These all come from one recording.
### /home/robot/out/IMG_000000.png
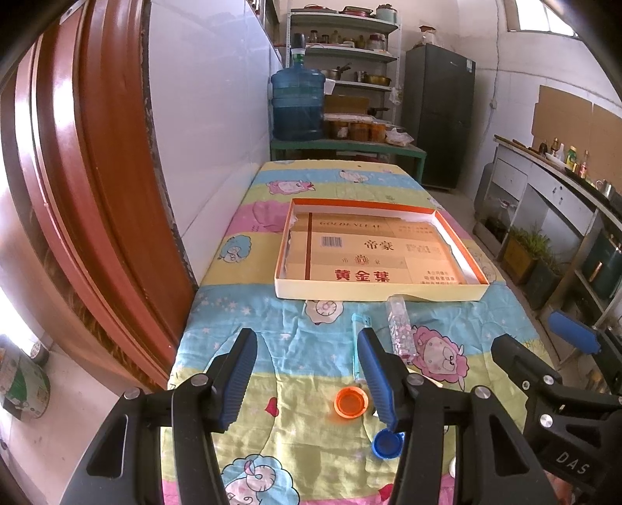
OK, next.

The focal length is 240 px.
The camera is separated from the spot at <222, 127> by 377 millimeters.
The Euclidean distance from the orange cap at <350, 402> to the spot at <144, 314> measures 229 millimeters.
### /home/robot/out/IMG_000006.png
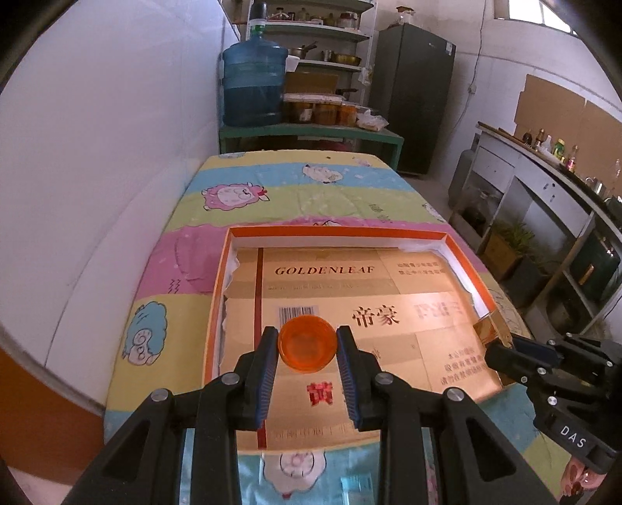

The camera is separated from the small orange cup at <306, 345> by 115 millimeters.
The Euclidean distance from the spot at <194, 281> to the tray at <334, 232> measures 174 millimeters.
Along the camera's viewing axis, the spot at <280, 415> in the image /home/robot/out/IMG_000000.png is 187 millimeters out.
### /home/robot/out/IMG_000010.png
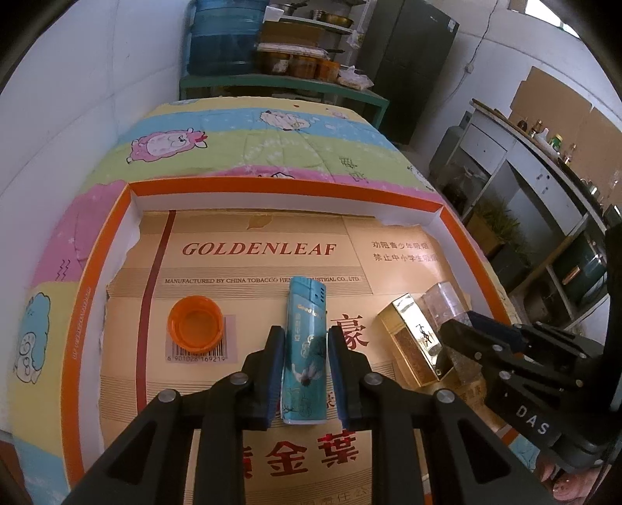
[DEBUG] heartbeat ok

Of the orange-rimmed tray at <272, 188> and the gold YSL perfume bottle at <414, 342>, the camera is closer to the gold YSL perfume bottle.
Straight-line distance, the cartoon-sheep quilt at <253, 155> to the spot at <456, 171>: 1424 millimeters.
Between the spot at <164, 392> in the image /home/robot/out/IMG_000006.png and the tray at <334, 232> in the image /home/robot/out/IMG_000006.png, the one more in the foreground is the spot at <164, 392> in the image /home/robot/out/IMG_000006.png.
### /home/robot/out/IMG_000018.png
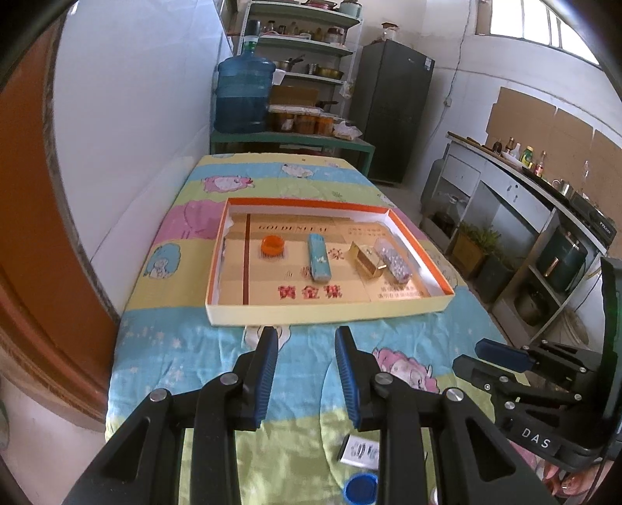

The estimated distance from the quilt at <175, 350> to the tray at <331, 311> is 161 millimeters.
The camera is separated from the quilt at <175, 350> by 197 millimeters.
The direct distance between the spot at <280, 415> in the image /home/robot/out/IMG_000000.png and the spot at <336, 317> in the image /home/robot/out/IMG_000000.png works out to 129 millimeters.
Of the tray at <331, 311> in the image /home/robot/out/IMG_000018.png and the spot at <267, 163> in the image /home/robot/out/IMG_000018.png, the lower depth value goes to the tray at <331, 311> in the image /home/robot/out/IMG_000018.png.
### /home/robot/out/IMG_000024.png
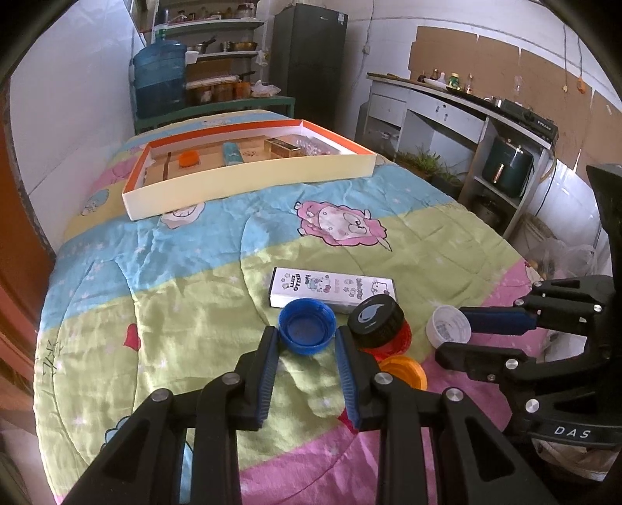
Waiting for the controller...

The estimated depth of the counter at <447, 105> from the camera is 846 millimeters.
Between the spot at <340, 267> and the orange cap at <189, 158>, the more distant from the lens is the orange cap at <189, 158>.
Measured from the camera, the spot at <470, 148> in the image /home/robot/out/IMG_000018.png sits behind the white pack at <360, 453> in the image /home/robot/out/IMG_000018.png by 880 millimeters.
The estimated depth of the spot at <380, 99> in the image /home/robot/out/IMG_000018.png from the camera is 1619 millimeters.
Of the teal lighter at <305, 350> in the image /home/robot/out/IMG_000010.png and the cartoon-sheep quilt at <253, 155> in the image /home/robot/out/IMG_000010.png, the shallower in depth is the teal lighter.
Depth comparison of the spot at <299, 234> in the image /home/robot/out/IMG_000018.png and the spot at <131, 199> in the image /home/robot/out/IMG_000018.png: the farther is the spot at <299, 234> in the image /home/robot/out/IMG_000018.png.
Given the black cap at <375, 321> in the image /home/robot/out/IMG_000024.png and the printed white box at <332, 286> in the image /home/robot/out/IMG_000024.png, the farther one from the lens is the printed white box.
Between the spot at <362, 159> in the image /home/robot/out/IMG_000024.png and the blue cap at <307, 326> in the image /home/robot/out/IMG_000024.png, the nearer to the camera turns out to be the blue cap at <307, 326> in the image /home/robot/out/IMG_000024.png.
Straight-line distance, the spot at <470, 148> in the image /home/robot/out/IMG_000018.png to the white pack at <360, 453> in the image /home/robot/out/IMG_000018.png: 1528 millimeters.
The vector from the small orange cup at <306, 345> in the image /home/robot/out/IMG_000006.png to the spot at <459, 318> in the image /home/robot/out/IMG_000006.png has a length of 212 millimeters.
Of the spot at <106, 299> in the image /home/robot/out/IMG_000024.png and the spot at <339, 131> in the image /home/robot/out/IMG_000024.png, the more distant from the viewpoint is the spot at <339, 131> in the image /home/robot/out/IMG_000024.png.
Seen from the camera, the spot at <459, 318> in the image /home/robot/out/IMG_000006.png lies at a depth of 232 millimeters.
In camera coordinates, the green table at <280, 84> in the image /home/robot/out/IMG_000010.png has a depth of 655 millimeters.
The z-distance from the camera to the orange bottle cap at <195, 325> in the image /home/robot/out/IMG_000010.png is 112 millimeters.
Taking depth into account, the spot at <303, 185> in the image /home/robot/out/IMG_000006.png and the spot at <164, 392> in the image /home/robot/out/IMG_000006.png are 426 millimeters apart.
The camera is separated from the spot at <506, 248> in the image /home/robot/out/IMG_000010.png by 882 millimeters.
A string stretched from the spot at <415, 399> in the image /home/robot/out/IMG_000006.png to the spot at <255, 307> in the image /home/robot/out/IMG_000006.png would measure 176 millimeters.
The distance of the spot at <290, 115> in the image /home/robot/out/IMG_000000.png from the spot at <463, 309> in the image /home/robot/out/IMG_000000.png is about 1116 millimeters.
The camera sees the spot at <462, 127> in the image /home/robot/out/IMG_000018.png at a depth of 1503 millimeters.
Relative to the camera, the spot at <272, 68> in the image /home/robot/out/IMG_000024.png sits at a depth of 1616 millimeters.
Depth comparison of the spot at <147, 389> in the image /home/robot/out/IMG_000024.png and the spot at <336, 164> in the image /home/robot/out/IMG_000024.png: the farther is the spot at <336, 164> in the image /home/robot/out/IMG_000024.png.
